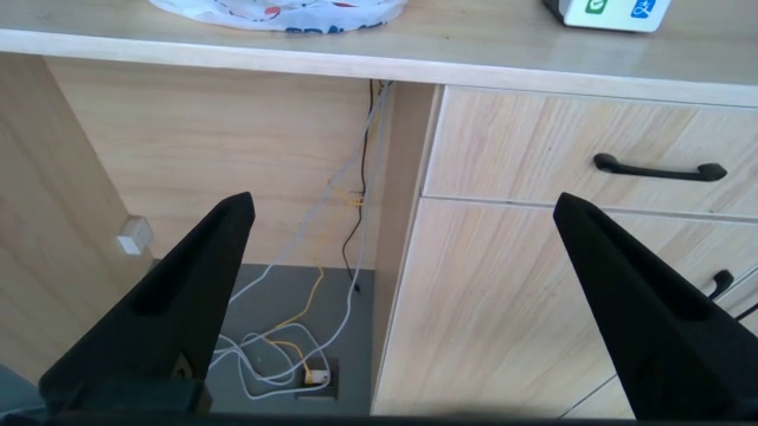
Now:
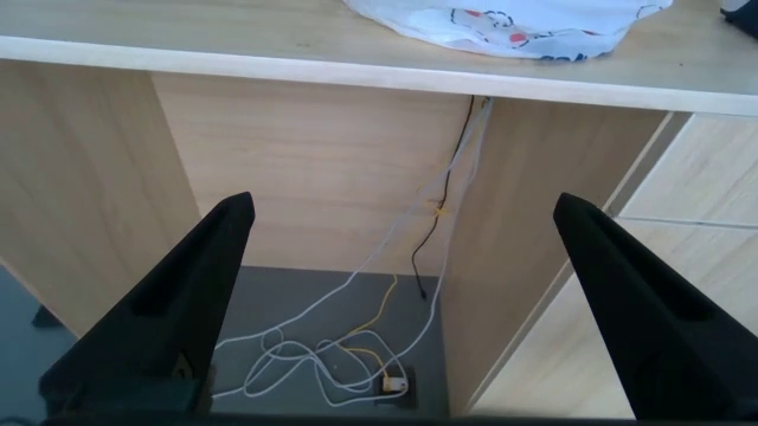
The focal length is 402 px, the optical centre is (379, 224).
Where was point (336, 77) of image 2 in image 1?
[69, 51]
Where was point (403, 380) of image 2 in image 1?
[325, 372]
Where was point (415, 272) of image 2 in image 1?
[345, 265]
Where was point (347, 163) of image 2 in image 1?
[260, 155]
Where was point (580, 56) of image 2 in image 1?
[334, 28]
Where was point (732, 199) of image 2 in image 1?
[527, 176]
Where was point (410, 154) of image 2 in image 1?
[320, 144]
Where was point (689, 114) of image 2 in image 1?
[444, 86]
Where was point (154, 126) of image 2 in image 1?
[53, 117]
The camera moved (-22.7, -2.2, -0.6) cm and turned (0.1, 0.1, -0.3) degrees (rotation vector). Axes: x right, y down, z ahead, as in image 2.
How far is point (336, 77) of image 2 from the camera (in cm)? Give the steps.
In image 1: (69, 51)
Lens distortion: small
Without the rotation = (69, 51) rotated by (-0.1, -0.1, 0.3) degrees = (69, 50)
Parallax in x = 69 - 336 = -267 px
Pixels from centre = 69 - 379 = -310 px
Depth = (focal length * move right - pixels from centre * move ahead) / parallax = (402 * (-22.7) - (-310) * (-0.6)) / (-267) = (-9125.4 - 186) / (-267) = -9311.4 / (-267) = 34.9 cm
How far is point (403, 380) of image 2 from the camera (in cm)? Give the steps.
In image 1: (325, 372)
Lens distortion: small
Without the rotation = (325, 372) rotated by (-0.1, -0.1, 0.3) degrees = (323, 373)
Parallax in x = 323 - 403 = -80 px
Pixels from centre = 323 - 379 = -56 px
Depth = (focal length * move right - pixels from centre * move ahead) / parallax = (402 * (-22.7) - (-56) * (-0.6)) / (-80) = (-9125.4 - 33.6) / (-80) = -9159 / (-80) = 114.5 cm
